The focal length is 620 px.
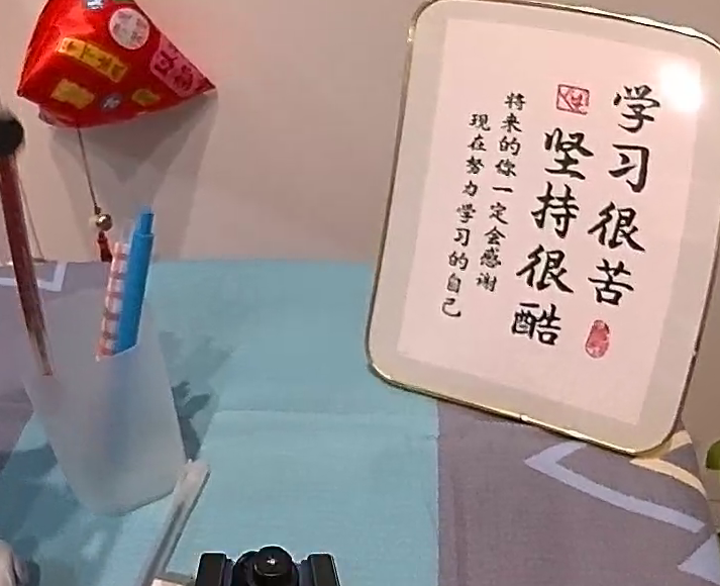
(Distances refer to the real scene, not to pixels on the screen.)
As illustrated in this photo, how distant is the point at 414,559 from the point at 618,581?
10.2 centimetres

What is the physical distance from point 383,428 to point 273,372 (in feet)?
0.281

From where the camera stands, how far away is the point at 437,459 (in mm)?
326

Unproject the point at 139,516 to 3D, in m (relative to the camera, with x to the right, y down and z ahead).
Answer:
(-0.112, 0.113, 0.289)

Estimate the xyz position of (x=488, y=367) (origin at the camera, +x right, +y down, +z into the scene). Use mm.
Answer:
(75, 41, 355)

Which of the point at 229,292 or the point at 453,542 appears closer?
the point at 453,542

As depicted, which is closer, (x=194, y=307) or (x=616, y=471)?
(x=616, y=471)

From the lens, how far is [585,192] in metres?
0.329

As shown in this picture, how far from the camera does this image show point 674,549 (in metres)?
0.270

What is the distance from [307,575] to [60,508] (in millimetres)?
247

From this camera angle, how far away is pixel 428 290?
0.366 meters

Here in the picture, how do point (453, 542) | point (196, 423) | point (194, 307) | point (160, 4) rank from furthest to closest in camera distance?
1. point (160, 4)
2. point (194, 307)
3. point (196, 423)
4. point (453, 542)

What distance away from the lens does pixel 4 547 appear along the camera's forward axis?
240mm

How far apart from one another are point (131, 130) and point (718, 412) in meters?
0.852

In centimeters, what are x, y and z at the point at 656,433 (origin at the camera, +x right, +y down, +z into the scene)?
(17.1, 7.1, 31.9)

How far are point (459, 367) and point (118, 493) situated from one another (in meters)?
0.204

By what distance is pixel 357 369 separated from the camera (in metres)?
0.394

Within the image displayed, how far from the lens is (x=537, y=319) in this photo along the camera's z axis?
1.126ft

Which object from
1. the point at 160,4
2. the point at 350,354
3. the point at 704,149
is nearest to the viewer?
the point at 704,149

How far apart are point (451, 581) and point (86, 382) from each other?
0.622 feet

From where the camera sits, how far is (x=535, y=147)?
337mm

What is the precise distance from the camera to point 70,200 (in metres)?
0.739

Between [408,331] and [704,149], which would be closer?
[704,149]
